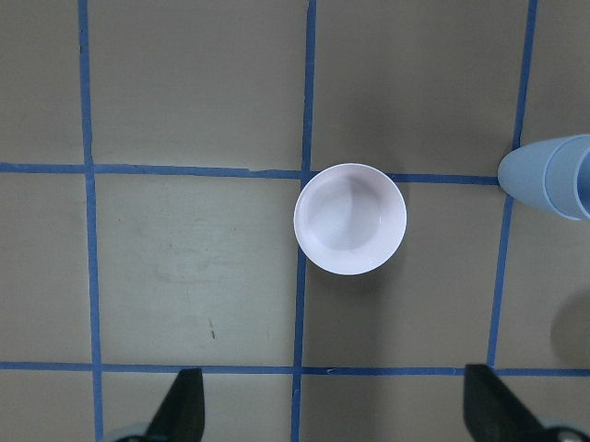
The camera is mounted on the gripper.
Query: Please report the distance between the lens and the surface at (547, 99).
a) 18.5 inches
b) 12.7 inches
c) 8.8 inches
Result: a
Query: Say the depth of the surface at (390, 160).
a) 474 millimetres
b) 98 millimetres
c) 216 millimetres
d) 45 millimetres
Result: a
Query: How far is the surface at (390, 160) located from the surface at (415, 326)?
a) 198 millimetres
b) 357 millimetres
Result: a
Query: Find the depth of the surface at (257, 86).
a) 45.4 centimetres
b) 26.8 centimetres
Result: a
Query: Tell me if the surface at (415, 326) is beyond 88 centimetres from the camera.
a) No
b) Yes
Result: a
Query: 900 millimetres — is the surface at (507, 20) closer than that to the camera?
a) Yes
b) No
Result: a
